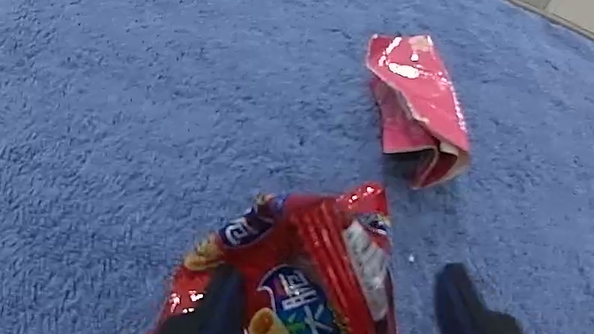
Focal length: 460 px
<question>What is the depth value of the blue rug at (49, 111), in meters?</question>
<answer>0.163 meters</answer>
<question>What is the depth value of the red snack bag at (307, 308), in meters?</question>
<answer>0.106 meters</answer>
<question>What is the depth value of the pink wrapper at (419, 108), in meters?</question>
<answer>0.182 meters</answer>
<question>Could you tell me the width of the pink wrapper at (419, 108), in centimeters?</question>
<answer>3.5 centimeters</answer>
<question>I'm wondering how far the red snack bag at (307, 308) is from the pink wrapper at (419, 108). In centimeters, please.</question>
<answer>10.2 centimeters</answer>
